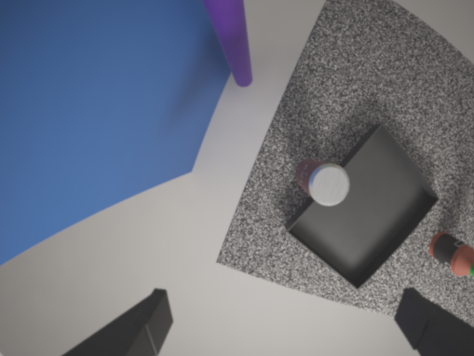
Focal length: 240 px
Along the gripper's pointing direction, how far is the fingertip plane from the tray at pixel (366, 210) (cm)? Tell me briefly.

Estimated 35.0 centimetres.

In which lateral direction, left or right, does the spot at pixel (305, 279) sit relative to the gripper? Tell me briefly.

right

The can sideways from the fingers: how far (cm)? Tell me briefly.

Looks like 6.1 centimetres right.

Shift needed to aim at the spot at pixel (57, 138), excluding any forward motion (cm)? Tell me briefly.

That's 30.7 centimetres left and 8.9 centimetres up.

